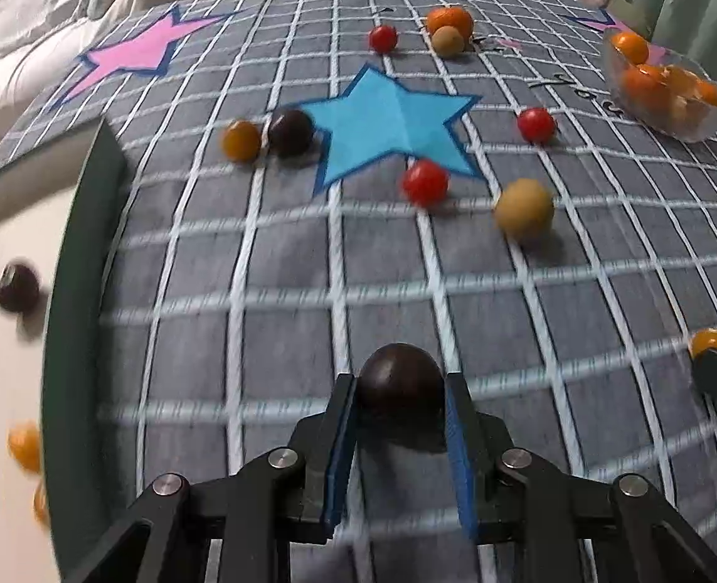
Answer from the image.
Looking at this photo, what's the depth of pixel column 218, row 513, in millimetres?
69
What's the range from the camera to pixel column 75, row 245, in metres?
0.139
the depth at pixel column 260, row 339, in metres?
0.141
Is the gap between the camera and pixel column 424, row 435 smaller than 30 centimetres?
Yes
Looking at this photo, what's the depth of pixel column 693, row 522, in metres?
0.089
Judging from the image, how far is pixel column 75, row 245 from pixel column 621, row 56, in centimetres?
36.4
